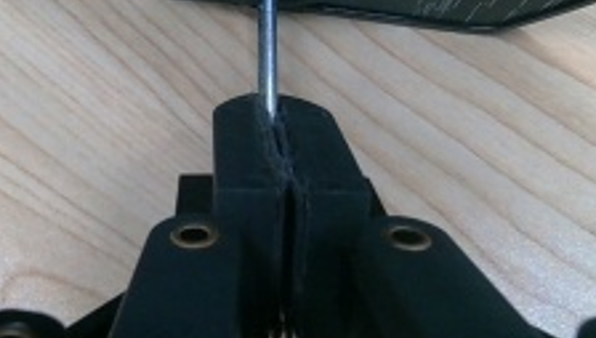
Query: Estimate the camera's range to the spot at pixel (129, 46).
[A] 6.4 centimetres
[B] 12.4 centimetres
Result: [B] 12.4 centimetres
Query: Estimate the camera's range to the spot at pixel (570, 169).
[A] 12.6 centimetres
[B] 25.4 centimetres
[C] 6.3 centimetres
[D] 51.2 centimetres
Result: [A] 12.6 centimetres
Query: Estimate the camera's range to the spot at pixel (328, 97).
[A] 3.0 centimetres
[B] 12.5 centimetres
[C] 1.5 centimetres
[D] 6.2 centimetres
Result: [B] 12.5 centimetres
